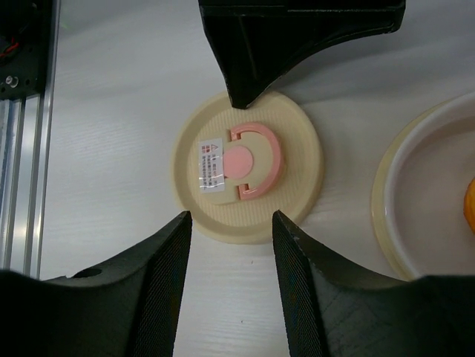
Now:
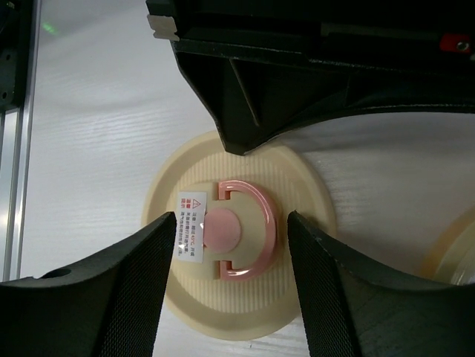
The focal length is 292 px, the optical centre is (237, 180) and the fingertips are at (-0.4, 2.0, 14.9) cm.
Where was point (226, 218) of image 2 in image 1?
[240, 152]
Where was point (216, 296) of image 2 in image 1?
[235, 214]
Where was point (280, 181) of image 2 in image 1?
[280, 122]
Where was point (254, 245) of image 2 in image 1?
[264, 168]
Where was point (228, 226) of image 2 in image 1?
[243, 158]
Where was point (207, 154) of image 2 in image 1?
[217, 112]
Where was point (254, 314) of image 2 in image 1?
[266, 223]
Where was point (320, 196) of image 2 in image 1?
[313, 131]
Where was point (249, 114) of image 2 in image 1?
[249, 70]
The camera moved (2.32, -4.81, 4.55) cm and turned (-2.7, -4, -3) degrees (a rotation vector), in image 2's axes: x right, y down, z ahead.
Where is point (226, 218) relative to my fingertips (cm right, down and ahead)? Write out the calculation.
Match in image 1: (240, 152)
Lens distortion: small
With the camera's turn undone = (240, 152) rotated by (2.7, 4, 3) degrees = (262, 139)
Disparity in y = 139 - 218 = -79 px
Pixels from centre = 139 - 180 = -41 px
Depth = (focal length * move down - pixels from centre * move ahead) / disparity = (292 * (-4.81) - (-41) * 4.55) / (-79) = (-1404.52 - (-186.55)) / (-79) = -1217.97 / (-79) = 15.4 cm
Right of the camera = (x - centre x) * depth / focal length = (226 - 237) * 15.4 / 292 = -0.6 cm
Down from the camera = (y - centre y) * depth / focal length = (218 - 180) * 15.4 / 292 = 2.0 cm
Offset = (right, down, depth) - fingertips = (-0.6, 2.0, 15.4) - (-0.4, 2.0, 14.9) = (-0.2, 0.0, 0.5) cm
Between the fingers? yes
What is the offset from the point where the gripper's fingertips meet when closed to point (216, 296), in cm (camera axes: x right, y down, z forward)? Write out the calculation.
Match in image 1: (235, 214)
Lens distortion: small
With the camera's turn undone = (235, 214) rotated by (2.7, 4, 3) degrees = (254, 201)
Disparity in y = 201 - 296 = -95 px
Pixels from centre = 201 - 180 = 21 px
Depth = (focal length * move down - pixels from centre * move ahead) / disparity = (292 * (-4.81) - 21 * 4.55) / (-95) = (-1404.52 - 95.55) / (-95) = -1500.07 / (-95) = 15.8 cm
Right of the camera = (x - centre x) * depth / focal length = (216 - 237) * 15.8 / 292 = -1.1 cm
Down from the camera = (y - centre y) * depth / focal length = (296 - 180) * 15.8 / 292 = 6.3 cm
Offset = (right, down, depth) - fingertips = (-1.1, 6.3, 15.8) - (-0.4, 2.0, 14.9) = (-0.7, 4.3, 0.9) cm
Between the fingers? no
